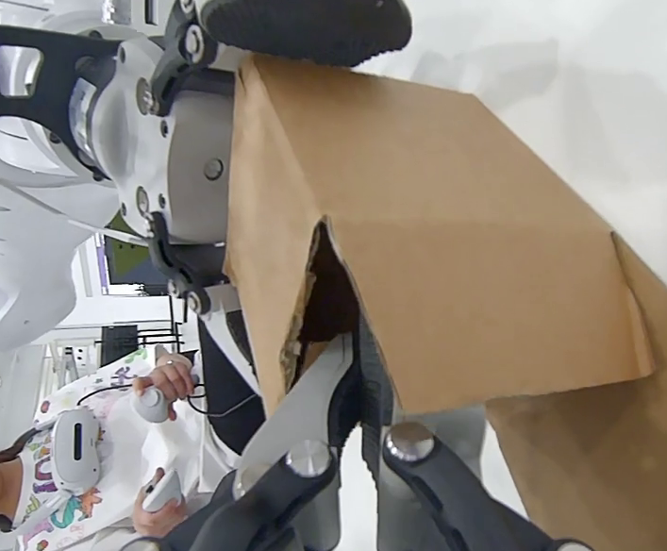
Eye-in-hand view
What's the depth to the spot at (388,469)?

79 millimetres

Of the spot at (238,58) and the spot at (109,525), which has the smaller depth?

the spot at (238,58)

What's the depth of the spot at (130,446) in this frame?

863 millimetres

